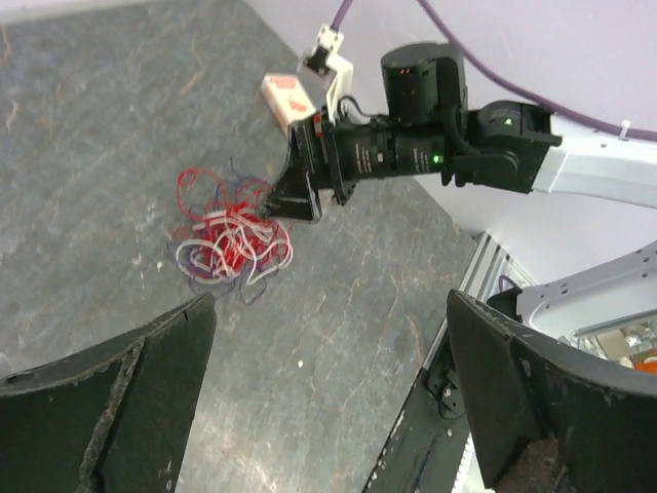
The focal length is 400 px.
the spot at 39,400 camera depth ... 6 cm.
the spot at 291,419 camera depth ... 46 cm.
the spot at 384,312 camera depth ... 60 cm.
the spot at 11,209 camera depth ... 40 cm.
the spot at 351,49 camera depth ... 76 cm.
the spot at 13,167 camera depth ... 42 cm.
